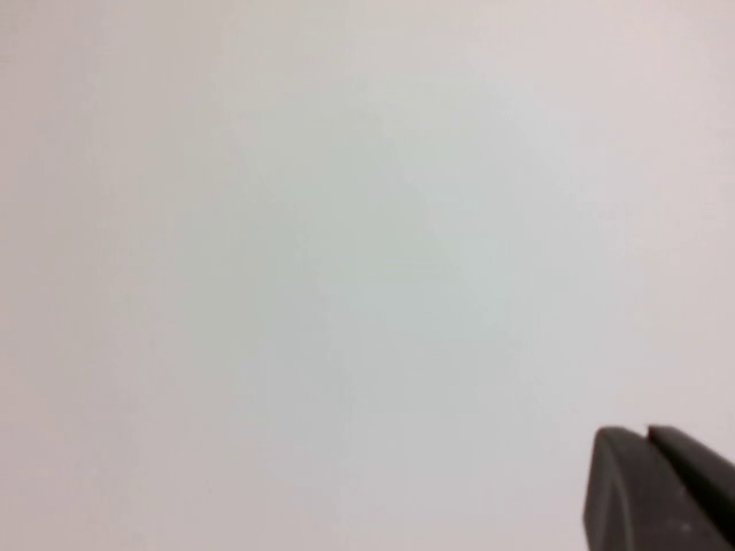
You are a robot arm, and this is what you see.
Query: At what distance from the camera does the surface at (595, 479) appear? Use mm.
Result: I'd say 112 millimetres.
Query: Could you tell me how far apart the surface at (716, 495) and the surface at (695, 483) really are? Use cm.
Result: 0.4 centimetres or so.
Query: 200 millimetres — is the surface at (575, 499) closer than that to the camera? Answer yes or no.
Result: no
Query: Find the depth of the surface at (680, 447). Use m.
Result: It's 0.102 metres away.
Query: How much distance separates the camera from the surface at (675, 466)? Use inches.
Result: Estimated at 3.8 inches.
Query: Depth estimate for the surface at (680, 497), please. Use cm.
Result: Its depth is about 8.7 centimetres.
